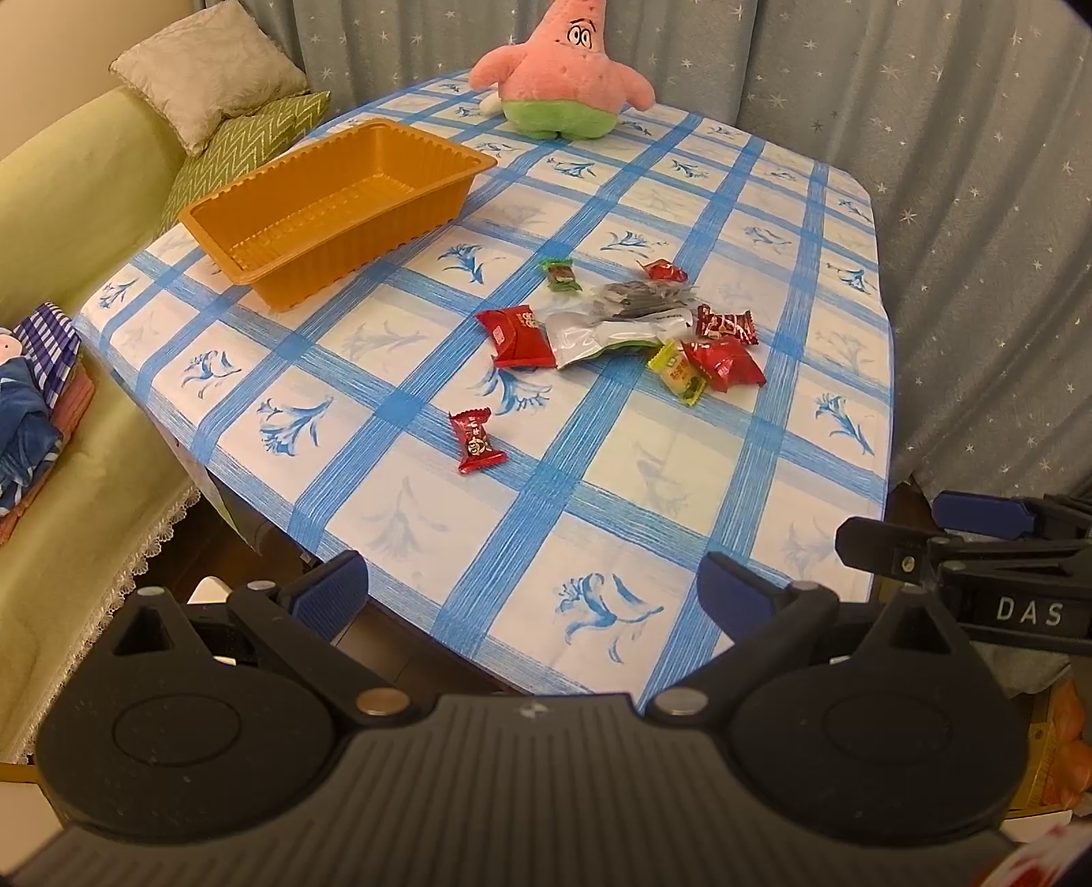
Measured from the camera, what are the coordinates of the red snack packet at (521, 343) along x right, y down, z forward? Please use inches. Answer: [-0.4, -2.5, 14.3]
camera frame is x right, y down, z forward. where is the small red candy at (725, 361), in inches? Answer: [5.4, -2.0, 13.6]
